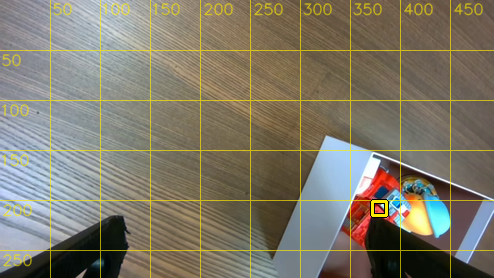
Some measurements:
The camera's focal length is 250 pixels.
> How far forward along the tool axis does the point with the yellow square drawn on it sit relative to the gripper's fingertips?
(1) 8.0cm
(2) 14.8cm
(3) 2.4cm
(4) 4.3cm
2
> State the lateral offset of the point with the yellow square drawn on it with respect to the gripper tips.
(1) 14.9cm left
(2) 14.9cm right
2
